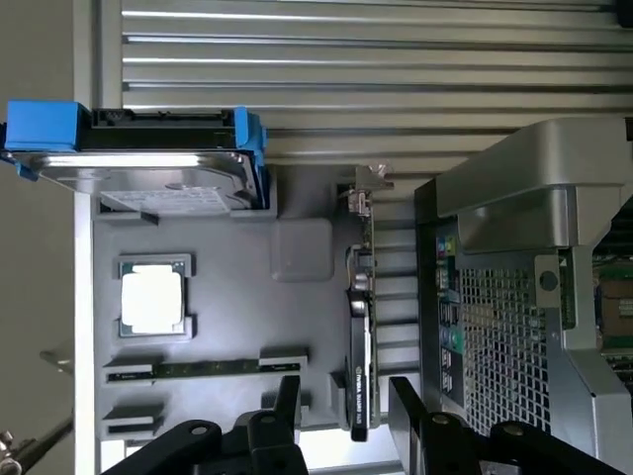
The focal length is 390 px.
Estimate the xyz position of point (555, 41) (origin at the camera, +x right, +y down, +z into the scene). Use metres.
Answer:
(0.222, -0.186, 0.356)

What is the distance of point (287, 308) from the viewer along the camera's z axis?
0.309 meters

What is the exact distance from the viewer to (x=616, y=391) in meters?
0.159

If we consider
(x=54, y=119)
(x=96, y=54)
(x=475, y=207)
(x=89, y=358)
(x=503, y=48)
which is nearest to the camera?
(x=54, y=119)

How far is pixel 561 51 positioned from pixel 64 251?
3.899ft

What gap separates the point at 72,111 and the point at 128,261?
0.519ft

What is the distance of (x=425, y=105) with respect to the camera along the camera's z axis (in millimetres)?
337

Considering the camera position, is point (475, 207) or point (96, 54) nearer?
point (475, 207)

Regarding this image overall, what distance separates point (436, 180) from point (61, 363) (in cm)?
115.9

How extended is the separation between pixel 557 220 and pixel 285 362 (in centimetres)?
20.1

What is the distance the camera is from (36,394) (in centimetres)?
104.3

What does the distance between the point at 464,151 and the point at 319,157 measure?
127 mm

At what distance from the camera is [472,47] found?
34.9 cm

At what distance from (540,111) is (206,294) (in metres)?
0.333

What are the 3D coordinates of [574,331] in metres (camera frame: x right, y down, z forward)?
(0.117, 0.040, 0.174)

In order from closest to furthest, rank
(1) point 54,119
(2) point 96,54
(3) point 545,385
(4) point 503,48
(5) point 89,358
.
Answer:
1. (1) point 54,119
2. (3) point 545,385
3. (5) point 89,358
4. (2) point 96,54
5. (4) point 503,48

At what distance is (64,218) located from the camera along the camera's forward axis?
107.9cm

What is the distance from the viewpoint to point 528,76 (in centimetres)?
35.1

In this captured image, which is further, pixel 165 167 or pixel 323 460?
pixel 323 460

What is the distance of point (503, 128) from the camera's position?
1.131 ft

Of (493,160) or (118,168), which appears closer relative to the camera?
(118,168)

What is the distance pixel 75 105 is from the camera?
0.153 meters

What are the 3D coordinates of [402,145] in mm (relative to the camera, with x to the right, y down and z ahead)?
(74, -82, 333)
